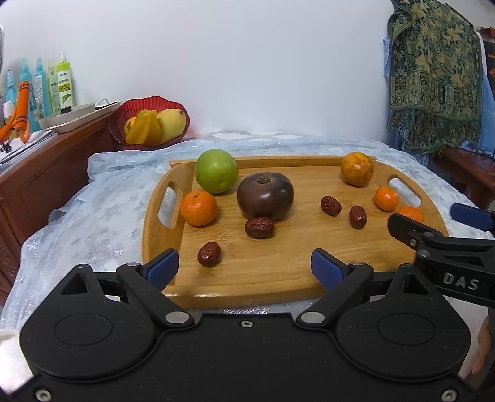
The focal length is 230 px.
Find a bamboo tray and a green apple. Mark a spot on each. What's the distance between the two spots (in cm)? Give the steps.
Bamboo tray: pixel (256, 271), depth ≈ 20.7 cm
Green apple: pixel (217, 170), depth ≈ 28.8 cm
Offset in the image plane ≈ 11.1 cm
Depth offset = 28.8 − 20.7 = 8.1 cm
Distance = √(offset in the image plane² + depth offset²) = √(11.1² + 8.1²) = 13.7 cm
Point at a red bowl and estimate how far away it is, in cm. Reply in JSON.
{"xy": [131, 106], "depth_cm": 57.9}
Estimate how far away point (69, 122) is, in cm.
37.2
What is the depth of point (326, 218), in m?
0.273
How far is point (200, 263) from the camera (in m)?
0.207
